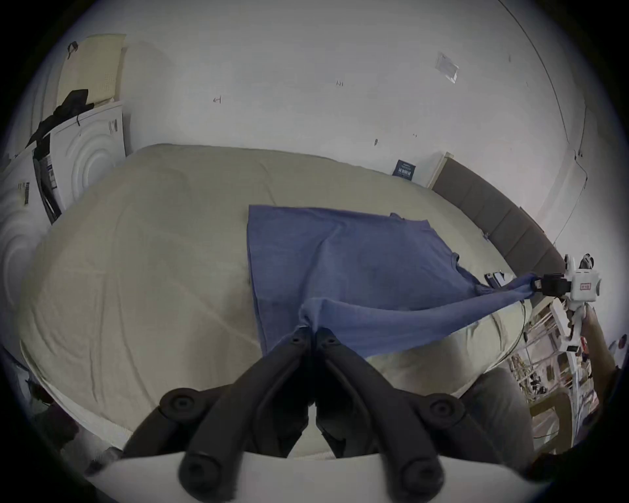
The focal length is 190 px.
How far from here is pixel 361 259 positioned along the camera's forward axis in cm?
38.9

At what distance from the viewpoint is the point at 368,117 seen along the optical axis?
35.31 inches

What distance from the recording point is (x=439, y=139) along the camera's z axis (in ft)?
3.33

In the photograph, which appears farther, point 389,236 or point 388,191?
point 388,191

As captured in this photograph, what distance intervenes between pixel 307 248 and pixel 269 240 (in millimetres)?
78

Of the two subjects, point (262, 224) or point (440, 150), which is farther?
point (440, 150)

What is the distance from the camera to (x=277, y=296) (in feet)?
0.93

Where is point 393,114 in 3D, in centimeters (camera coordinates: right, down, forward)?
(49.1, -86.4, 88.8)

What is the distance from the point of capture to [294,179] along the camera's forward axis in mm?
627

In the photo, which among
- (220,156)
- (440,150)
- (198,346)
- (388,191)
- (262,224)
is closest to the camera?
(198,346)

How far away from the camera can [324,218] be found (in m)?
0.47

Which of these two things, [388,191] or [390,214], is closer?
[390,214]

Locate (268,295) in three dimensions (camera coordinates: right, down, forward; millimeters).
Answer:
(-73, 68, 280)

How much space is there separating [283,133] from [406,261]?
3.056 feet

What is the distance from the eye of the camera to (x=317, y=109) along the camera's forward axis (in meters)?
0.83

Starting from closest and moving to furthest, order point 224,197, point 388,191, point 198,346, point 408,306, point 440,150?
point 198,346 → point 408,306 → point 224,197 → point 388,191 → point 440,150

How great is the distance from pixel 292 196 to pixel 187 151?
651 millimetres

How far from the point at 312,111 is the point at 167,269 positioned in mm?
1025

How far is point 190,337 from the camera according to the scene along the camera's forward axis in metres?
0.20

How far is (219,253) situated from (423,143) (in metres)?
1.44

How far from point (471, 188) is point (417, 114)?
0.60 metres

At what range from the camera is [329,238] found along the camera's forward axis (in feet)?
1.33

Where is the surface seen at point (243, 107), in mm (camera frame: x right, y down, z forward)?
(-381, -776, 754)
